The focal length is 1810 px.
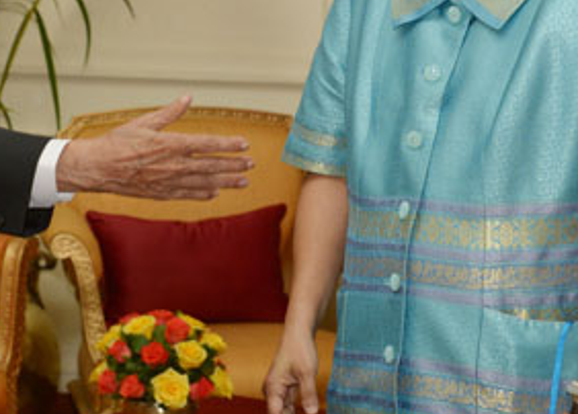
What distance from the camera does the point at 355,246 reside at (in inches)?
86.4

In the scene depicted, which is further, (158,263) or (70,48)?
(70,48)

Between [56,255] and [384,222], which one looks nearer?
[384,222]

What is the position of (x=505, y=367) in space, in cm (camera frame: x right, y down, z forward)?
(24, 18, 206)

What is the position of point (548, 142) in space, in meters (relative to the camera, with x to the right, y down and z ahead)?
(0.29, -0.07, 2.05)

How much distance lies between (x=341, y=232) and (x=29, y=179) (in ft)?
1.93

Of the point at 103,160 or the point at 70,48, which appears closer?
the point at 103,160

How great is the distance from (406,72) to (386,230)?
0.62 feet

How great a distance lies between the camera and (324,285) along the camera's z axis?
2324mm

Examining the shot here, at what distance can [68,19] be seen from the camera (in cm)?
550

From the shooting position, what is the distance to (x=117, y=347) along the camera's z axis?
147 inches

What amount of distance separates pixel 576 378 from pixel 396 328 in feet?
0.70

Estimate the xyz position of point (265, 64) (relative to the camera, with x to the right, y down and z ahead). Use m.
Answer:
(-0.07, -0.42, 5.34)

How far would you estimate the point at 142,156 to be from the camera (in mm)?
1829

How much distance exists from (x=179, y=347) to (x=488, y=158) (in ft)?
5.67

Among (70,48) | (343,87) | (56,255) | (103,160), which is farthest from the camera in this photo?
(70,48)

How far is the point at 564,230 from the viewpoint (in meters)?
2.06

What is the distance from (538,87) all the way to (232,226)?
270 centimetres

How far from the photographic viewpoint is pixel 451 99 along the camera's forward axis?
2.10 m

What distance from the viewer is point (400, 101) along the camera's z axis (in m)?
2.15

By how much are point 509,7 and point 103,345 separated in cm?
189

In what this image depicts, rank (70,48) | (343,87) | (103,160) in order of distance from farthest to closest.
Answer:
(70,48), (343,87), (103,160)

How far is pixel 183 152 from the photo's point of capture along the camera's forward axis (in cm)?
183
